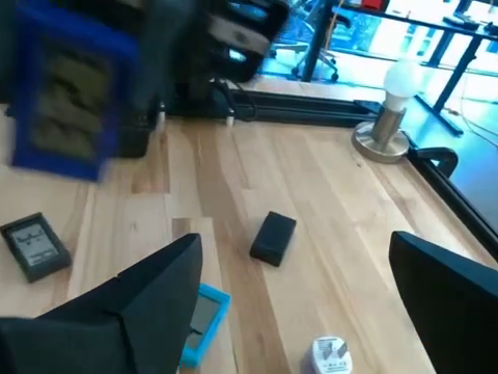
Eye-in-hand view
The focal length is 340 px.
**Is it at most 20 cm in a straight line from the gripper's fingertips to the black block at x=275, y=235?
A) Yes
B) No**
B

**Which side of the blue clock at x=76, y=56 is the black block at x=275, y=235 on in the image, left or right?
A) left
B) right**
B

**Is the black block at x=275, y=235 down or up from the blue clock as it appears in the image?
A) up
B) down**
B

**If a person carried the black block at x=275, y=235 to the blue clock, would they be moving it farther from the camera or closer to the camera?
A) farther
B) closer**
B

